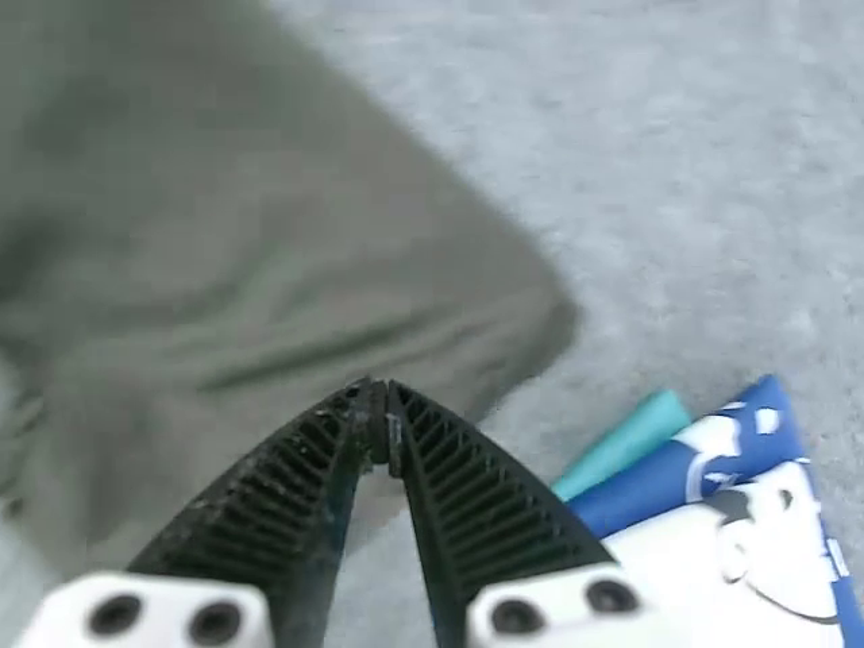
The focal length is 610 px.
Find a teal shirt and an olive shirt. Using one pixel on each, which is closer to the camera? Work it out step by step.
Teal shirt: pixel (621, 452), depth ≈ 25.8 cm
Olive shirt: pixel (204, 230), depth ≈ 23.0 cm
Comparison: 23.0 < 25.8
Closer to the camera: olive shirt
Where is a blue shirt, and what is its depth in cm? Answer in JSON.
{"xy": [702, 461], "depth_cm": 24.8}
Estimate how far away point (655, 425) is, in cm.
25.9
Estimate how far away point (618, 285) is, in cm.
25.7
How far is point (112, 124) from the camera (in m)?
0.220
